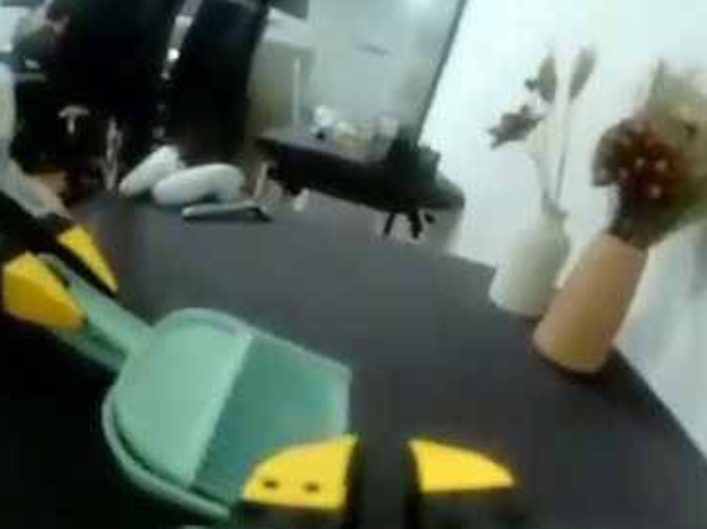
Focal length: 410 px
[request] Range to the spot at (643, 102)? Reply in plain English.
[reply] Roughly 366 mm from the viewpoint.
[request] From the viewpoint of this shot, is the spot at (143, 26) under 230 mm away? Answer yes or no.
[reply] no
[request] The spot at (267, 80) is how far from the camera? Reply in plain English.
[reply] The camera is 2300 mm from the spot at (267, 80).
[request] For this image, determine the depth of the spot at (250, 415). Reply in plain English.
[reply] Close to 195 mm.
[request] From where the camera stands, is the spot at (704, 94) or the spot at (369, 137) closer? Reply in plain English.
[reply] The spot at (704, 94) is closer to the camera.
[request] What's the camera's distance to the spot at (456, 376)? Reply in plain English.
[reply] It's about 313 mm away.
